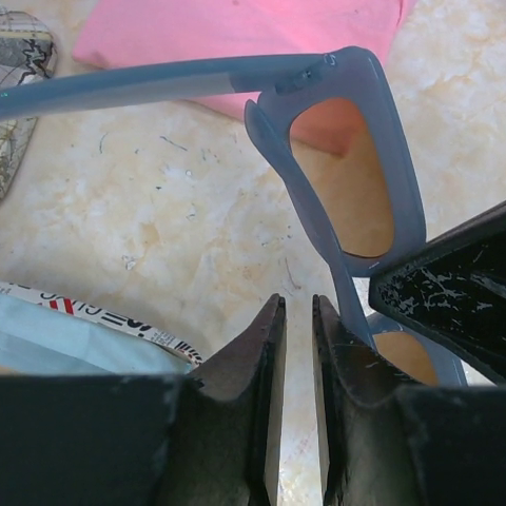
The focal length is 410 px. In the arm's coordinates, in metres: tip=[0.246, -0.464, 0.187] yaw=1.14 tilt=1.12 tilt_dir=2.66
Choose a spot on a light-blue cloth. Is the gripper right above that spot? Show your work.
Light-blue cloth: pixel (35, 339)
Where the gripper would land: (278, 333)
Error right in the picture ≈ -0.161 m
Error up in the picture ≈ -0.008 m
Picture right, in the arm's axes = (cos(yaw), sin(yaw)) = (cos(1.14), sin(1.14)) = (0.418, 0.909)
Picture up, in the arm's axes = (-sin(yaw), cos(yaw)) = (-0.909, 0.418)
Move = error right · picture right + error up · picture up = -0.161 · (0.418, 0.909) + (-0.008) · (-0.909, 0.418) = (-0.060, -0.150) m
New position = tip + move = (0.246, -0.464) + (-0.060, -0.150) = (0.186, -0.614) m
Distance to move = √((-0.060)² + (-0.150)²) = 0.162 m
Lined up (within 0.02 m)? 0.162 ≥ 0.02, so no
